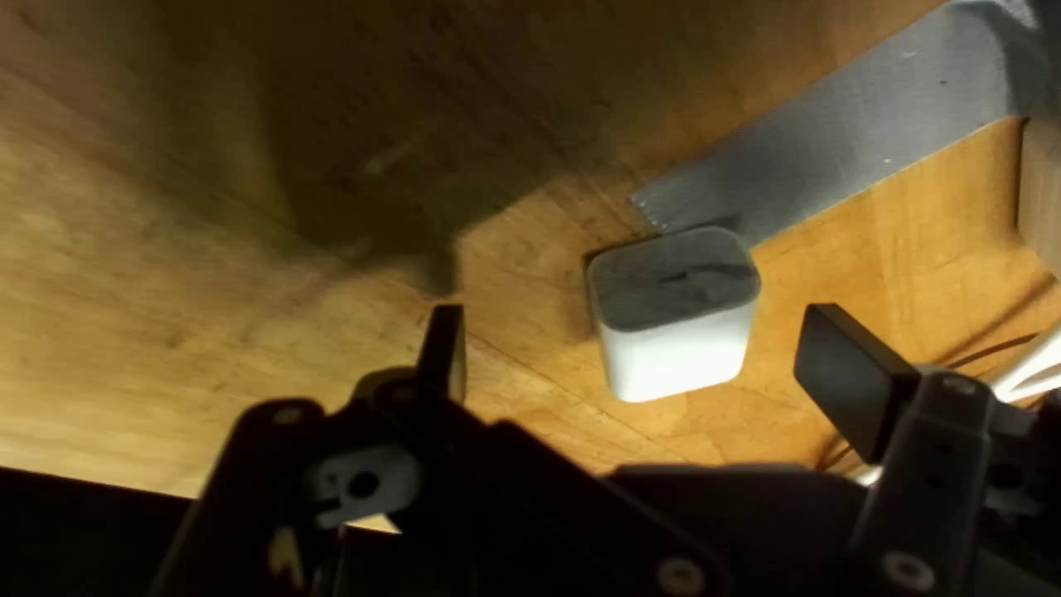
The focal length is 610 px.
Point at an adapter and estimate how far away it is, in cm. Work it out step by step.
Position in the image: (675, 323)
Opposite edges: (599, 331), (759, 292)
Size in pixels = √((759 - 599)² + (331 - 292)²) = 165 px
True size ≈ 4.0 cm
Distance from the camera = focal length × true size / size in pixels = 610 × 4.0 / 165 = 14.8 cm
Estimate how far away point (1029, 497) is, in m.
0.098
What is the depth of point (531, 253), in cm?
15.9
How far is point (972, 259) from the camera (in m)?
0.199
